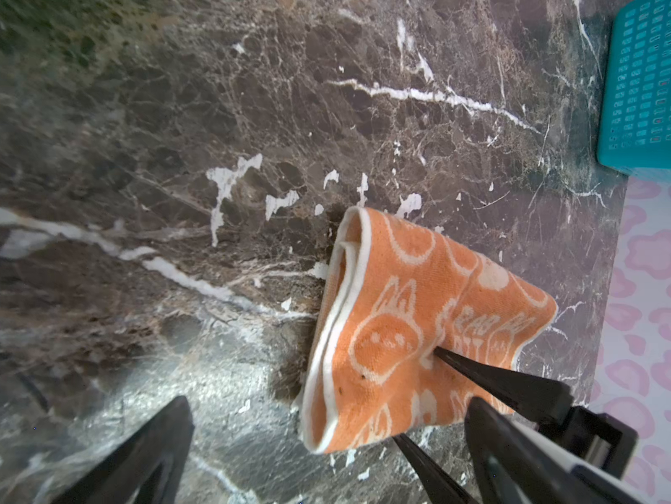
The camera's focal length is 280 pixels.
I want the one farther from the camera, the point at (630, 67) or the point at (527, 164). The point at (630, 67)
I want the one farther from the camera, the point at (102, 191) or the point at (410, 180). The point at (410, 180)
I want the one farther from the camera, the point at (403, 309) or the point at (115, 249). The point at (403, 309)
What distance separates the point at (106, 166) from the camera? Roughly 10.0 centimetres
Distance from the point at (630, 67) to the point at (115, 249)? Roughly 59.0 centimetres
What is the direct line distance between the point at (102, 191) and the point at (410, 180)? Roughly 17.1 centimetres
how far between the point at (106, 166) and the point at (403, 309) Roughly 16.1 centimetres
